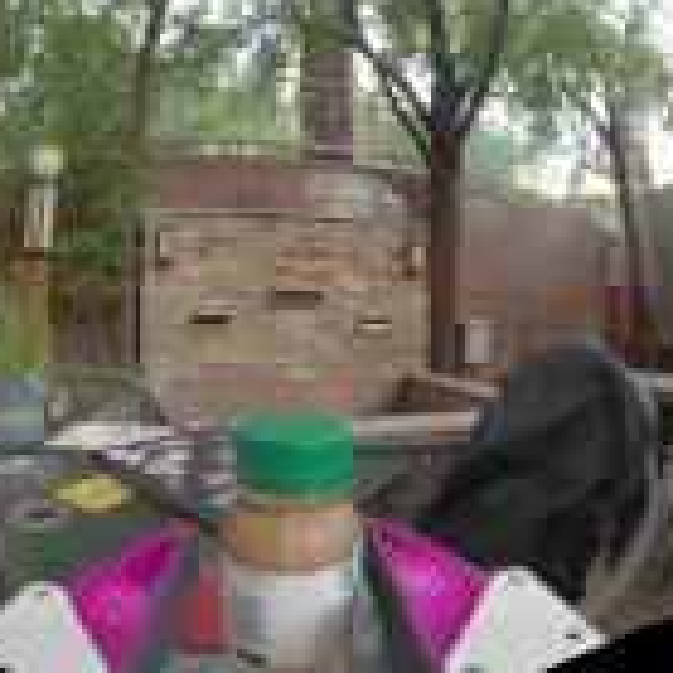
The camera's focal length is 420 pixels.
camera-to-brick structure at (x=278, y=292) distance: 3.53 meters.
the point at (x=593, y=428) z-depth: 0.43 meters.
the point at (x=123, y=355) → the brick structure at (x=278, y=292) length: 1.38 meters.
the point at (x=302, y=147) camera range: 3.64 meters.
